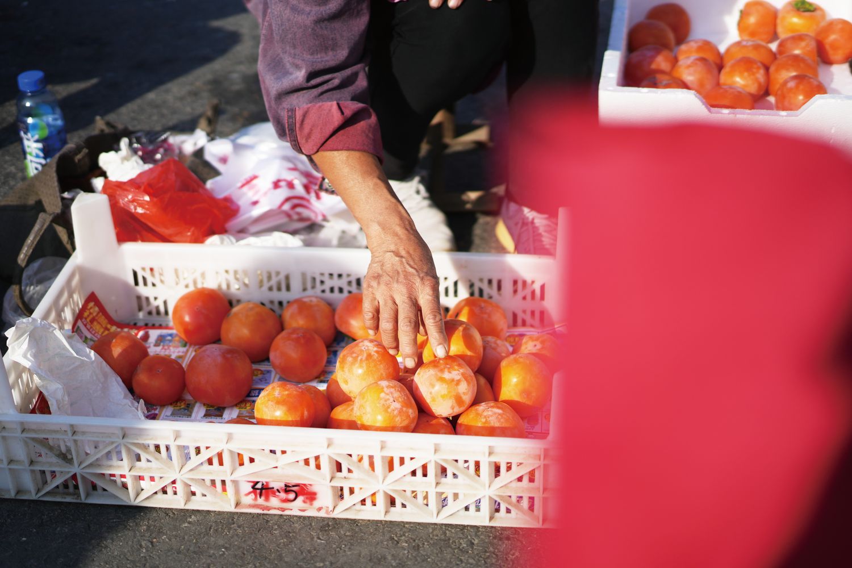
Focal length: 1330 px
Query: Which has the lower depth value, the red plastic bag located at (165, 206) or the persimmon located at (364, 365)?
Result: persimmon
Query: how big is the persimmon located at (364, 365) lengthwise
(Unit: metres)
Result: 0.08
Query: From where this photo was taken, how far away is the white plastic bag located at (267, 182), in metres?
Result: 2.23
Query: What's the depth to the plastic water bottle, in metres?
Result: 2.31
